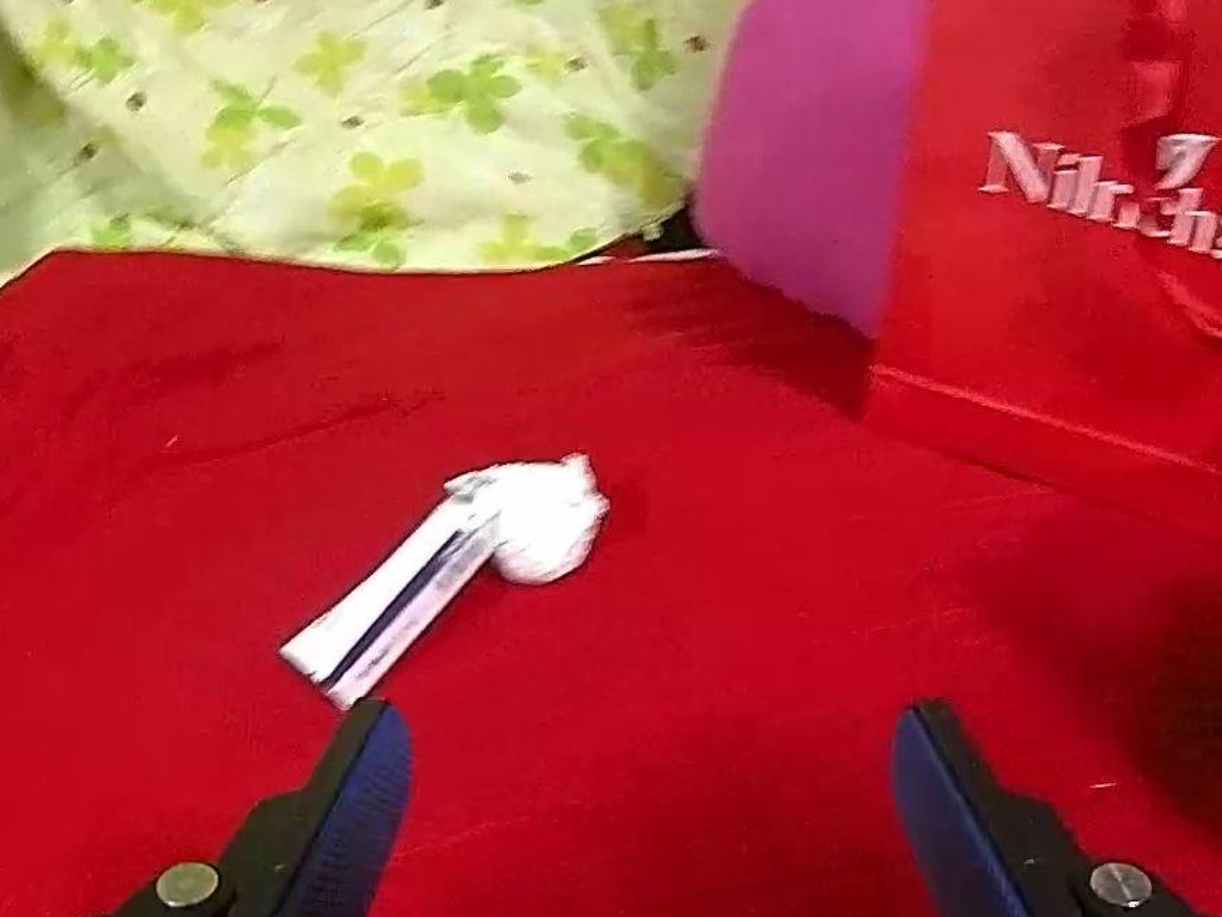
Sorting detections by x ascending, would the flat white wrapper come after or before an object sitting exactly at the image centre?
A: before
B: after
A
If the left and right halves of the photo were swapped, would the flat white wrapper end up in the right half?
A: no
B: yes
B
